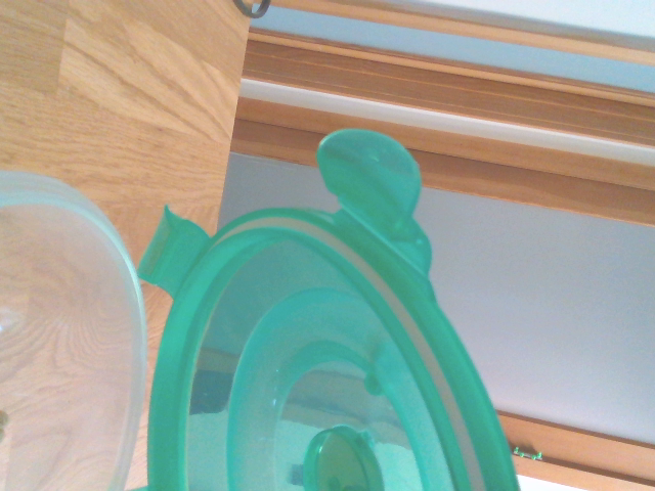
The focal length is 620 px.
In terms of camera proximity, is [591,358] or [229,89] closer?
[229,89]

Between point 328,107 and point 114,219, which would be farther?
point 328,107

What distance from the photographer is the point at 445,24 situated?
810mm

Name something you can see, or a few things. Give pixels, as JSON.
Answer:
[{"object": "lid", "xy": [329, 378]}]

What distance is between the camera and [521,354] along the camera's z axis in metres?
2.004

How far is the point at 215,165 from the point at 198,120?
0.056 meters

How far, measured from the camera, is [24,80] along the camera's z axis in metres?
0.249

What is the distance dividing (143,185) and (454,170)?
5.601 ft

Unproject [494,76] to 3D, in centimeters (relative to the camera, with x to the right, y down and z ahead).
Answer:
(41.6, -41.4, 157.0)

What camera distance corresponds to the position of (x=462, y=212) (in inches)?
78.70

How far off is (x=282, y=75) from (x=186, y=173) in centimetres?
129.5

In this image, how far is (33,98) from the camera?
10.10 inches

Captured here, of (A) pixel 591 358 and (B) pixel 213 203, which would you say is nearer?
(B) pixel 213 203

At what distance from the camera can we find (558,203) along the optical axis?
6.366 ft

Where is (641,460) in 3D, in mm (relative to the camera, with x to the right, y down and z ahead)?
(974, 689, 1954)

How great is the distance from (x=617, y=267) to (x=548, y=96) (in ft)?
2.064

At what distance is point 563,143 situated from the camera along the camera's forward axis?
1.796 metres

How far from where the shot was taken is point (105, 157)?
319mm
